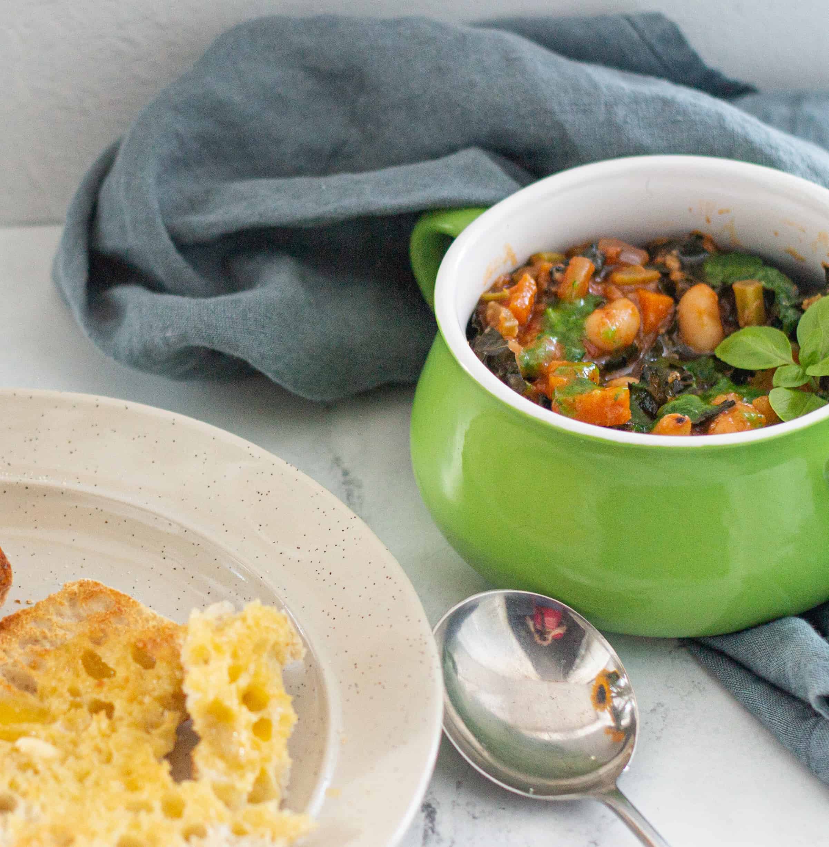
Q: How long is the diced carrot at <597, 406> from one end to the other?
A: ~1.9 cm
